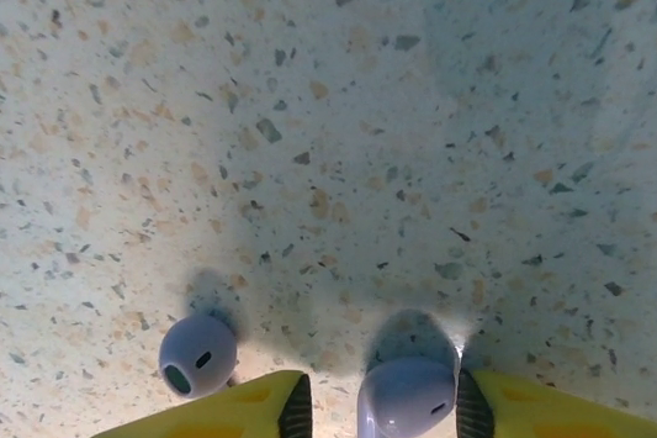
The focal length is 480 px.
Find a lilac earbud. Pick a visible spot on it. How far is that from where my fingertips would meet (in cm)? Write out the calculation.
Where the fingertips would meet: at (383, 394), depth ≈ 9.3 cm
Lilac earbud: at (406, 395), depth ≈ 8.6 cm
Ahead = object depth − fingertip depth = 8.6 − 9.3 = -0.7 cm
Right of the fingertips ≈ 0.4 cm
Down from the fingertips ≈ -0.2 cm
Straight-line distance = √(ahead² + right² + down²) = √((-0.7)² + 0.4² + (-0.2)²) = 0.8 cm
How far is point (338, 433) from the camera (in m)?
0.11
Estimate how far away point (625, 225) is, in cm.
7.6
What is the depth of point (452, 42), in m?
0.07
